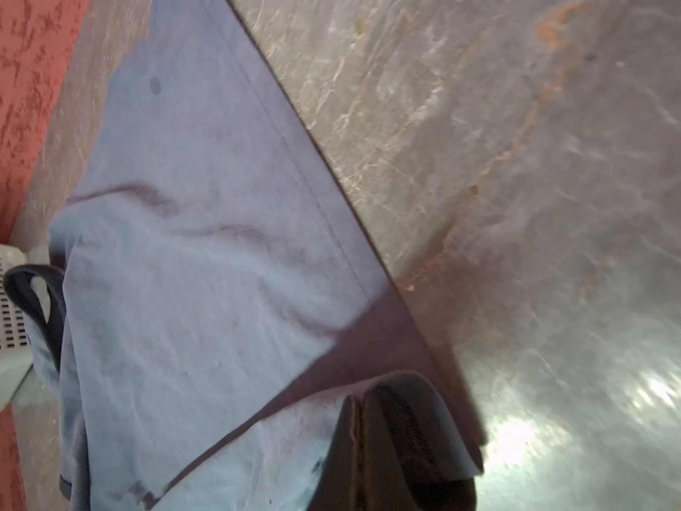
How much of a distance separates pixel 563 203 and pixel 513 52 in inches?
2.64

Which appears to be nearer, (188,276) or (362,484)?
(362,484)

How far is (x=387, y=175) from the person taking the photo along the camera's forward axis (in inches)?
6.15

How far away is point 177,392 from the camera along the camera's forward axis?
26.6 centimetres

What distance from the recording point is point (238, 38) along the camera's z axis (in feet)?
0.72

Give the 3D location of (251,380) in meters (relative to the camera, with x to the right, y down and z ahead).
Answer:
(-0.064, 0.085, 0.214)

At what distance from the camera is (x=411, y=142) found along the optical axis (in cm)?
14.8

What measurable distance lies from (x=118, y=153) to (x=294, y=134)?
0.26 meters

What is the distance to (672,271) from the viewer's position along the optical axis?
0.10 metres

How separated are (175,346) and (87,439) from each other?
205 millimetres

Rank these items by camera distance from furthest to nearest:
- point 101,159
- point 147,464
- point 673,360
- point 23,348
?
point 23,348, point 101,159, point 147,464, point 673,360

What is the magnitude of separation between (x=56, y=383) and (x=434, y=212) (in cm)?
55.2

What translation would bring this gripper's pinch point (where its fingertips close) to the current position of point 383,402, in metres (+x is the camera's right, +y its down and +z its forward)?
(0.017, 0.018, 0.043)

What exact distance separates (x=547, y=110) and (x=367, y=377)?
151 mm

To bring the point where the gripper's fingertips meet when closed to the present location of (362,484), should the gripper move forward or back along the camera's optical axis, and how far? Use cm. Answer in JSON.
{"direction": "back", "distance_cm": 2.9}

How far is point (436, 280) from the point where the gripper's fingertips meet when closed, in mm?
75

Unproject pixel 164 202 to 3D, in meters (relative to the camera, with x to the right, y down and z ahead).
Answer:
(-0.165, -0.047, 0.278)

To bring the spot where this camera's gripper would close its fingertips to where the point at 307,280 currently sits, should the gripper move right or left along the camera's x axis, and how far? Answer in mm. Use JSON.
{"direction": "left", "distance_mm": 25}

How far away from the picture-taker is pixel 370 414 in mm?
82

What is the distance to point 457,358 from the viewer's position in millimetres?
138

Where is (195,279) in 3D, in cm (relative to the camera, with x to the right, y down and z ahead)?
(-12.3, 1.9, 25.1)

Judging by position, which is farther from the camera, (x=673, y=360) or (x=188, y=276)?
(x=188, y=276)

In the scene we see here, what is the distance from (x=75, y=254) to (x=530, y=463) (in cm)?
48.9

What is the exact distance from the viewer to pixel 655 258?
0.10 m

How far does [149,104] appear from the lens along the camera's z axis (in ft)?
0.97

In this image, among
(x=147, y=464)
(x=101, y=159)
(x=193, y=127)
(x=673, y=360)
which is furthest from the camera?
(x=101, y=159)

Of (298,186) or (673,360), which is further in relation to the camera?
(298,186)
